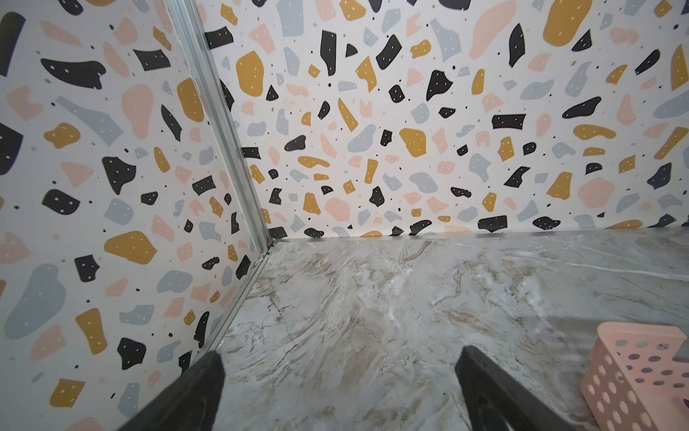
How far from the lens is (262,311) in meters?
0.404

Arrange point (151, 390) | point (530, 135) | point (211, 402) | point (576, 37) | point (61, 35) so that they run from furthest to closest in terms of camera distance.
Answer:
point (530, 135) > point (576, 37) > point (151, 390) > point (61, 35) > point (211, 402)

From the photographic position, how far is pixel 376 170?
19.37 inches

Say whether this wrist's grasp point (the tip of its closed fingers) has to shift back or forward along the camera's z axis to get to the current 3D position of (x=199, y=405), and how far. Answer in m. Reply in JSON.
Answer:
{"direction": "back", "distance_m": 0.017}

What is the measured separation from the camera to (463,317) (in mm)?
344

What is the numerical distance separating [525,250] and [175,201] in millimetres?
603

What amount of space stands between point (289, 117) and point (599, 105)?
1.716 feet

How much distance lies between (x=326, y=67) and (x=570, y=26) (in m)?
0.365

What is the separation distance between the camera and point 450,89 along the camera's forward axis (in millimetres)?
408

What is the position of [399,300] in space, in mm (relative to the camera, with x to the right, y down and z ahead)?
(94, 112, 385)

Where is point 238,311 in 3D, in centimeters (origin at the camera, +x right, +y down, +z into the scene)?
(-17.3, 13.8, 41.0)

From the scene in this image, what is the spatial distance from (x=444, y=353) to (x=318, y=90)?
1.422 feet

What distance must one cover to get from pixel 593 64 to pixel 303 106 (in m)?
0.462

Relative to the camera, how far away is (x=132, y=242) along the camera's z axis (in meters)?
0.318

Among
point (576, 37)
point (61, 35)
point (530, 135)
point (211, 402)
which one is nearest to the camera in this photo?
point (211, 402)

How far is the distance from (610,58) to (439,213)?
1.069ft

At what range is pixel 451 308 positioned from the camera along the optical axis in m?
0.359

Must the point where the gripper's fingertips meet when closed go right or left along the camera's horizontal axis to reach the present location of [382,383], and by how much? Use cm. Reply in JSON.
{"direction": "right", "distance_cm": 5.1}

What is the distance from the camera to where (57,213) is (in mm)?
250

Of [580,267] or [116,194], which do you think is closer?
[116,194]

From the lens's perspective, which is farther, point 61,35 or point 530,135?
point 530,135

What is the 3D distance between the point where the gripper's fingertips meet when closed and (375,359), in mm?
250

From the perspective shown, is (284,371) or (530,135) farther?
(530,135)

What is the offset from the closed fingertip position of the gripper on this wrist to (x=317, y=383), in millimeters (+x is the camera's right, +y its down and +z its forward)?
(-27, 132, 205)

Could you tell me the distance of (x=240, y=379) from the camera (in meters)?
0.316

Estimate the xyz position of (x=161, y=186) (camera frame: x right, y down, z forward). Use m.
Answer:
(-0.267, -0.053, 0.360)

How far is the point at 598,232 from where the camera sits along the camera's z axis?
0.449m
